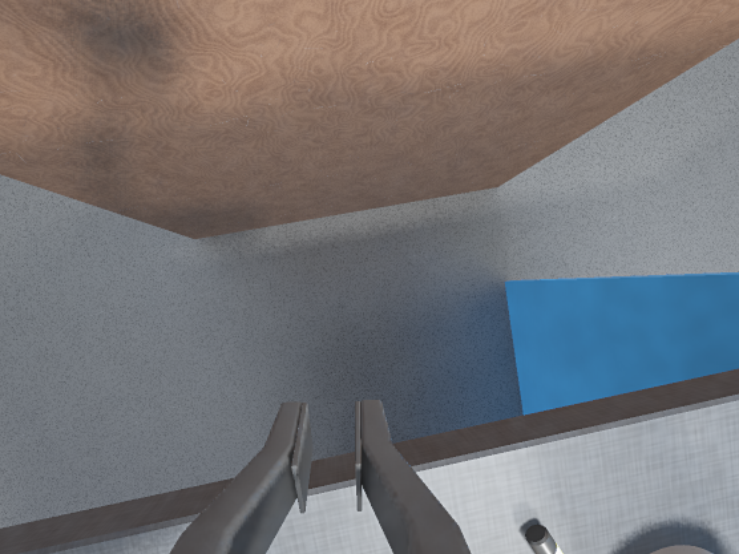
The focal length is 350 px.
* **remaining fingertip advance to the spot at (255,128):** 39.2 centimeters
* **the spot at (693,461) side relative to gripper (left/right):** right
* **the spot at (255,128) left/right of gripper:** left
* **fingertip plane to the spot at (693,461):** 2.1 centimeters
